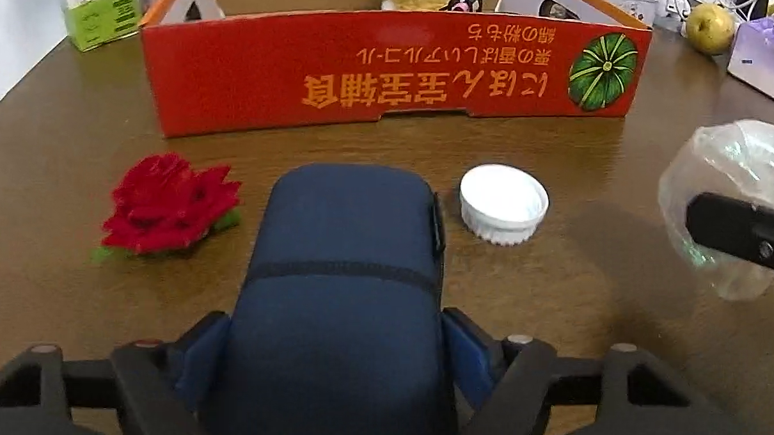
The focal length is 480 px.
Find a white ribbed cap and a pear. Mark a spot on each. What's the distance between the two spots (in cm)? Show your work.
White ribbed cap: at (503, 201), depth ~ 20.1 cm
Pear: at (709, 27), depth ~ 42.9 cm
Gap in the image plane ~ 44.9 cm
Depth gap = 42.9 - 20.1 = 22.8 cm
Total distance = sqrt(gap in the image plane**2 + depth gap**2) = sqrt(44.9**2 + 22.8**2) = 50.4 cm
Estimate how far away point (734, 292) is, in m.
0.130
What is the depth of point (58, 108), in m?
0.317
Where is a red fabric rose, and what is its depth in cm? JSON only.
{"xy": [173, 201], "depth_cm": 17.7}
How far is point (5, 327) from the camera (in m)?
0.163
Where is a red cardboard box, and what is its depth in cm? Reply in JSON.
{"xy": [391, 77], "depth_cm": 26.3}
